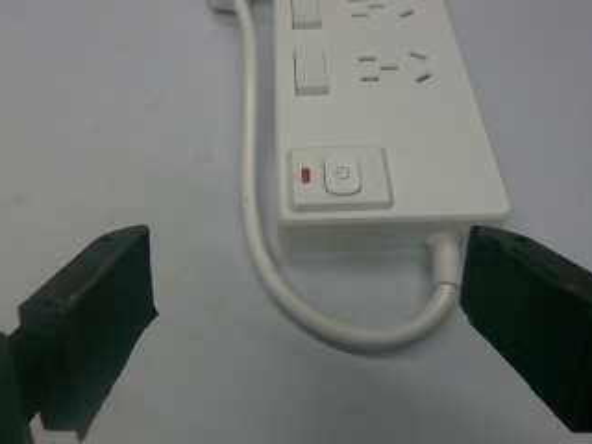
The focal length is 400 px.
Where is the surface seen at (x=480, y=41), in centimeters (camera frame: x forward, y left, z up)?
(22.2, -9.8, 9.7)

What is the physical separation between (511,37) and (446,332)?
168mm

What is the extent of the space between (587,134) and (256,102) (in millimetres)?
153

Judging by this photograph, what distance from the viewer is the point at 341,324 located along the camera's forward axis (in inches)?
5.73

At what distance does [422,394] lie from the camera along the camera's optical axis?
0.463 feet

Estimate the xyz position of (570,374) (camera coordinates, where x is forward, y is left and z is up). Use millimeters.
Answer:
(71, -47, -26)

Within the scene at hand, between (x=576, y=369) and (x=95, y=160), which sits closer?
(x=576, y=369)

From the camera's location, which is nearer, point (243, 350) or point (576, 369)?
point (576, 369)

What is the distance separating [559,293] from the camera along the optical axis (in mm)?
73

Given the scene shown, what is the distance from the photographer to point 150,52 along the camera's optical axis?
8.93 inches

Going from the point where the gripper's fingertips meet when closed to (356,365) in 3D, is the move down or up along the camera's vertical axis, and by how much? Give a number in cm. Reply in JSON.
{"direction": "down", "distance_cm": 4.5}

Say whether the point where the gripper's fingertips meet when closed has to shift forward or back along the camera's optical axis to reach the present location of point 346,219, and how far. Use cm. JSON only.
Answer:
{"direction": "forward", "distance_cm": 3.4}

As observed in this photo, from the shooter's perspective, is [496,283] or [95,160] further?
[95,160]

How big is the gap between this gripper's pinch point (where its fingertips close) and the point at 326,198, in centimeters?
3.9

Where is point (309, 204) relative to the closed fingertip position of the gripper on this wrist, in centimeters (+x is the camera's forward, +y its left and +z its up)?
(3.4, -0.4, 1.3)

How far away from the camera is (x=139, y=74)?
0.715 ft

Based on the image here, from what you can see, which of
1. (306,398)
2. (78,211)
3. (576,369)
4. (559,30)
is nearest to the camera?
(576,369)

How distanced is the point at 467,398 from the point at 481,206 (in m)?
0.07

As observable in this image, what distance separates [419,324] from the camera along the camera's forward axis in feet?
0.47

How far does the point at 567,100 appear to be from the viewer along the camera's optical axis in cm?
20.2

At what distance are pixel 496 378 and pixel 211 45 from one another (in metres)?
0.21

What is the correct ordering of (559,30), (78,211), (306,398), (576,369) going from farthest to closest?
(559,30), (78,211), (306,398), (576,369)

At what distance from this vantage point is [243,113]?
203 mm

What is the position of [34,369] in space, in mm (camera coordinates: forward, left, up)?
(60, 41, -23)

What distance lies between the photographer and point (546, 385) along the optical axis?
0.251ft

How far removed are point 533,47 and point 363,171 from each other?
0.14 m

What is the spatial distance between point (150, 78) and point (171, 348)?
14.8 cm
